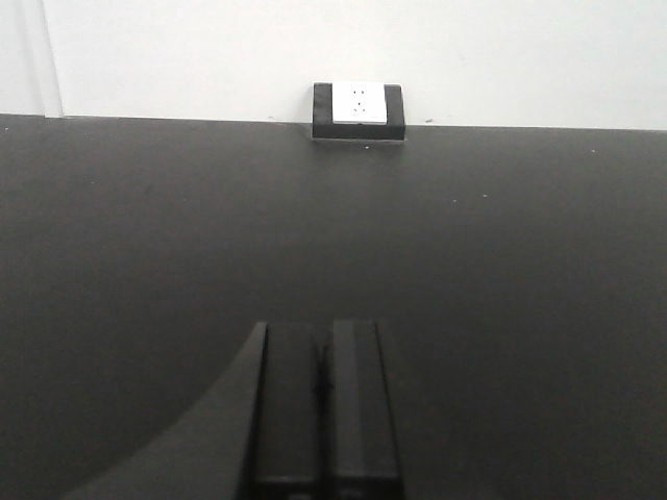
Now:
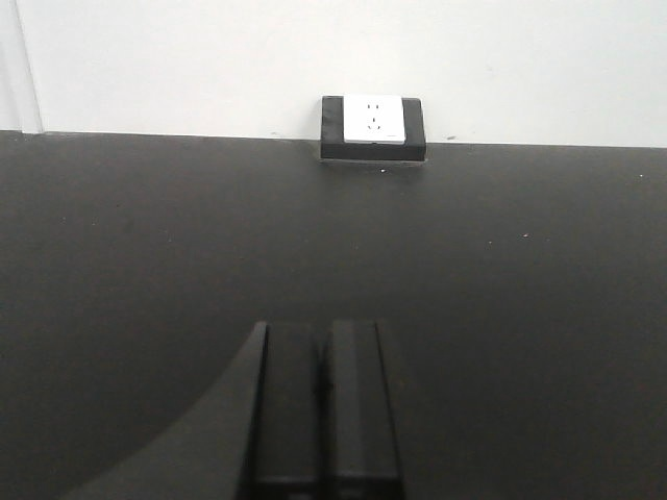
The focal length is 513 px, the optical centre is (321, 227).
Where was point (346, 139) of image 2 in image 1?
[335, 120]
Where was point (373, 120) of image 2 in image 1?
[359, 104]
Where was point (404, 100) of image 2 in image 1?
[387, 86]
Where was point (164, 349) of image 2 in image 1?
[186, 274]
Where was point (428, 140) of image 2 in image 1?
[408, 122]
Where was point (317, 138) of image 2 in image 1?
[309, 120]
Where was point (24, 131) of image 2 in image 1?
[47, 115]
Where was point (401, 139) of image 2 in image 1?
[384, 120]
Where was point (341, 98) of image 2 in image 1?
[330, 85]
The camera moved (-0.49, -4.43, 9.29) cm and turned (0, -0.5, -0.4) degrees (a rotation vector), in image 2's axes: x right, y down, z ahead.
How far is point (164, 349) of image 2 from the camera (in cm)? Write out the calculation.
Match in image 1: (186, 274)
Lens distortion: small
Without the rotation = (186, 274) rotated by (0, 0.5, 0.4) degrees = (190, 273)
Disparity in y = 273 − 349 = -76 px
Pixels from centre = 273 − 227 = 46 px
Depth = (focal length × move down − pixels from centre × move ahead) ÷ disparity = (513 × (-4.43) − 46 × 9.29) ÷ (-76) = (-2272.59 − 427.34) ÷ (-76) = -2699.93 ÷ (-76) = 35.5 cm
